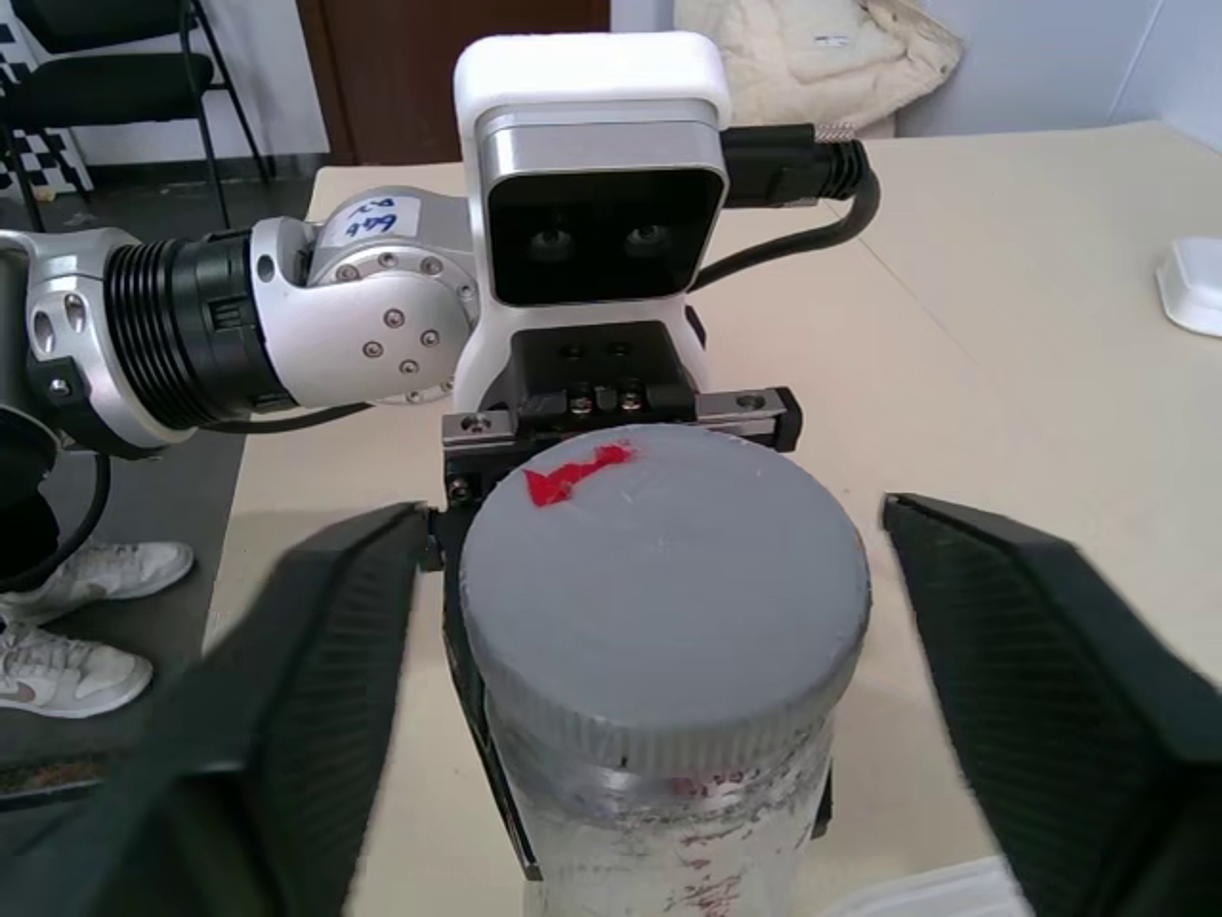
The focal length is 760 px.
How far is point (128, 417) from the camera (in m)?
0.222
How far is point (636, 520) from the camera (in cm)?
8.9
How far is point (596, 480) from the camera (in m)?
0.097
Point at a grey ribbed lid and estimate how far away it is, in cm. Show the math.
Location: (669, 619)
Edges: (464, 599), (867, 599)
Size in the image = 867 - 464 = 403 px
Actual size: about 4.5 cm
Distance = focal length * actual size / size in the image = 760 * 4.5 / 403 = 8.5 cm
